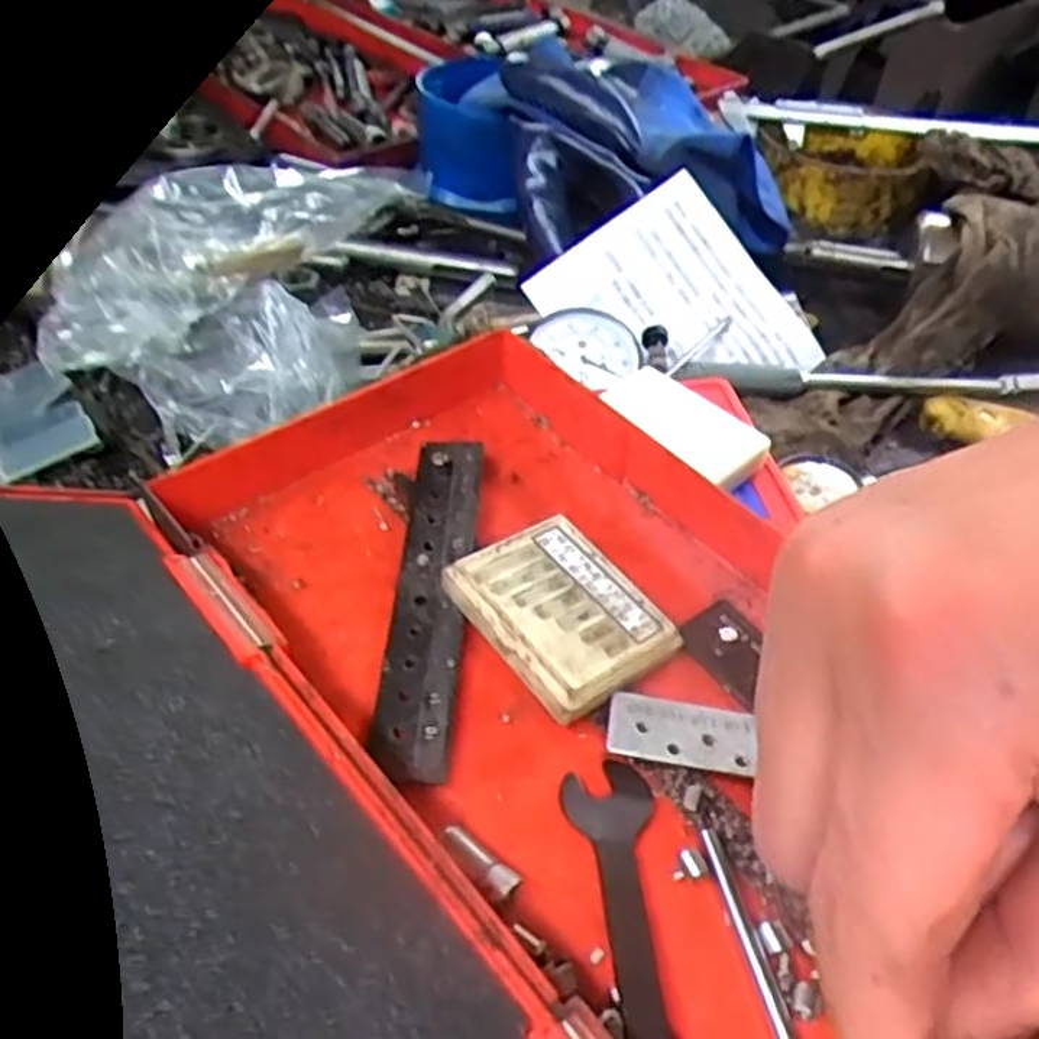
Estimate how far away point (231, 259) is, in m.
0.423
